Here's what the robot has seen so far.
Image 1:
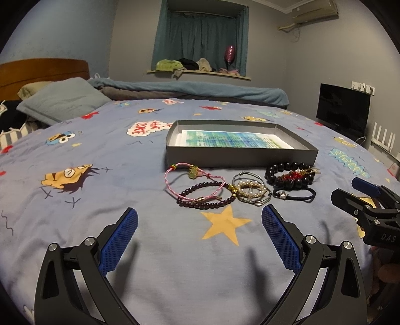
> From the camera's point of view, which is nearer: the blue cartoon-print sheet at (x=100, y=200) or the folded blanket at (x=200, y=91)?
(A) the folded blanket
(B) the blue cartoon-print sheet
(B) the blue cartoon-print sheet
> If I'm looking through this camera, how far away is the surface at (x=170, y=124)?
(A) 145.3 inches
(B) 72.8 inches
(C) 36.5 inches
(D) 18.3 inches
(D) 18.3 inches
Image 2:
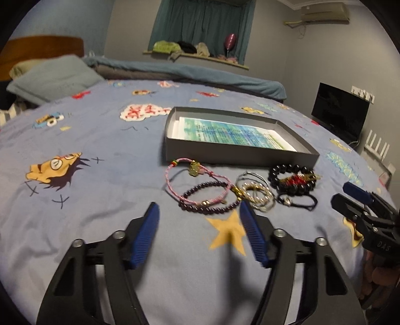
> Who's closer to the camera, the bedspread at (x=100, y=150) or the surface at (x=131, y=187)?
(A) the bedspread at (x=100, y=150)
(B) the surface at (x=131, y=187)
(B) the surface at (x=131, y=187)
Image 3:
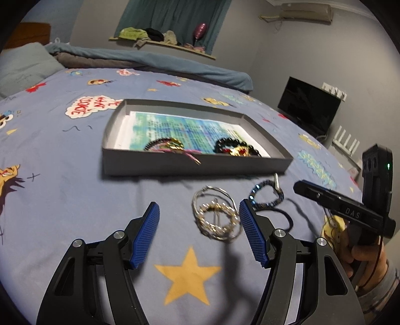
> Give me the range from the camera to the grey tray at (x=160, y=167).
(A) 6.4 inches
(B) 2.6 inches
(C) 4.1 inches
(A) 6.4 inches
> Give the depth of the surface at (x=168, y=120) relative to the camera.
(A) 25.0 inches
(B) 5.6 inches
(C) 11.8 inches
(C) 11.8 inches
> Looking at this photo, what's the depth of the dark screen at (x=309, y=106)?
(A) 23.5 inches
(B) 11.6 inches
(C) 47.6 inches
(C) 47.6 inches
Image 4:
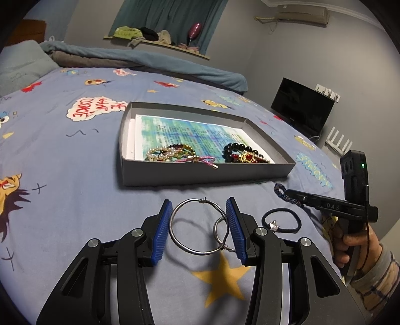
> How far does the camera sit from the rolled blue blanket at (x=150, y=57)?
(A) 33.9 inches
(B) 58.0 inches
(A) 33.9 inches
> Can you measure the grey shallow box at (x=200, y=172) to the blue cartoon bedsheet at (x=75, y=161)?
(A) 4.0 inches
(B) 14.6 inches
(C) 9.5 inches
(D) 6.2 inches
(D) 6.2 inches
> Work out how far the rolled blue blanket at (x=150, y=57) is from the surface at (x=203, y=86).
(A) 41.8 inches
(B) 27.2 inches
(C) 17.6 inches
(C) 17.6 inches
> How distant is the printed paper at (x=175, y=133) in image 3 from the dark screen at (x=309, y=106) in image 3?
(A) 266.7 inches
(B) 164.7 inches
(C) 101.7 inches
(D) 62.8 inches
(D) 62.8 inches
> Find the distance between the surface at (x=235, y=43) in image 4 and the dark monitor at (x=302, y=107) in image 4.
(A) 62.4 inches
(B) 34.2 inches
(A) 62.4 inches
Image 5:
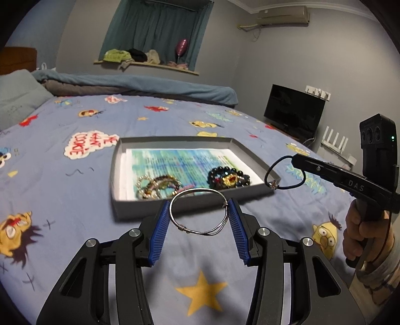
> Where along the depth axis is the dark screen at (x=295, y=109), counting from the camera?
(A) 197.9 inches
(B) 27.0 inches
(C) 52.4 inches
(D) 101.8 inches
(C) 52.4 inches
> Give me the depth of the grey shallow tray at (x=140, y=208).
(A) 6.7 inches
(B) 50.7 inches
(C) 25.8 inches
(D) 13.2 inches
(A) 6.7 inches
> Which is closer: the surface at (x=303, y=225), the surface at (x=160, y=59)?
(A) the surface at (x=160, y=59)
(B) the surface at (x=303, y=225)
(B) the surface at (x=303, y=225)
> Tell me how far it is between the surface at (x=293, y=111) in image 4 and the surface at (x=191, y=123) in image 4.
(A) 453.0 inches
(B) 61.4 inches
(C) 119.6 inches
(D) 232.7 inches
(B) 61.4 inches
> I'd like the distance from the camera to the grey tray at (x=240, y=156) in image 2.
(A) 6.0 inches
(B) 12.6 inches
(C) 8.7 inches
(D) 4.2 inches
(C) 8.7 inches
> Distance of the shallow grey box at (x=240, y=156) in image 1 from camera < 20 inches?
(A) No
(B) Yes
(B) Yes
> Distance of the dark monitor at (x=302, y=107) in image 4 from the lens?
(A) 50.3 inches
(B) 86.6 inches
(A) 50.3 inches
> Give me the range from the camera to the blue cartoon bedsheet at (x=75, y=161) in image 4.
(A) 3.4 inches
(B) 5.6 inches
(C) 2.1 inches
(B) 5.6 inches
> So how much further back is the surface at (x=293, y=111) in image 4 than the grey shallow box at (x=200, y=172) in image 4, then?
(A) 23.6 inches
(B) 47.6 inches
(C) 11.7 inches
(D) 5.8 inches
(B) 47.6 inches
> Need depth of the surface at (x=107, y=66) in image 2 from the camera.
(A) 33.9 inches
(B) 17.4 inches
(A) 33.9 inches
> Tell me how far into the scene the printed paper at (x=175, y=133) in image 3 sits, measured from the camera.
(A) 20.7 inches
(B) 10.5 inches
(B) 10.5 inches
